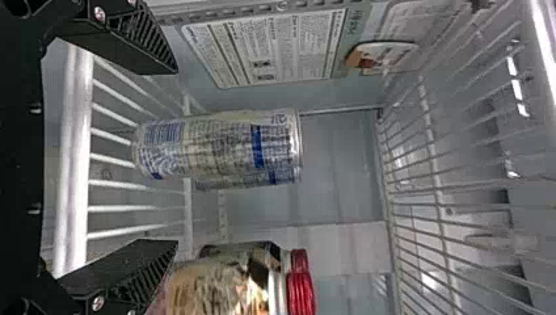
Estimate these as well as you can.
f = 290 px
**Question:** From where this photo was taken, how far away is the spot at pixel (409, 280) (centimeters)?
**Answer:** Its depth is about 41.8 centimeters.

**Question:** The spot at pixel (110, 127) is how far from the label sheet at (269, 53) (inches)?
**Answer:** It comes to 13.6 inches.

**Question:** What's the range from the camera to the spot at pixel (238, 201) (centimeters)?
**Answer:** I'd estimate 50.2 centimeters.

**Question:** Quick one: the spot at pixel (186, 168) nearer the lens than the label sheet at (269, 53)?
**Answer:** yes

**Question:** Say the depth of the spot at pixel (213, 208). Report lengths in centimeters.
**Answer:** Depth: 46.7 centimeters.

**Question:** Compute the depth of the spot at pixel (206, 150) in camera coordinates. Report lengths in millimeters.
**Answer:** Estimated at 221 millimeters.

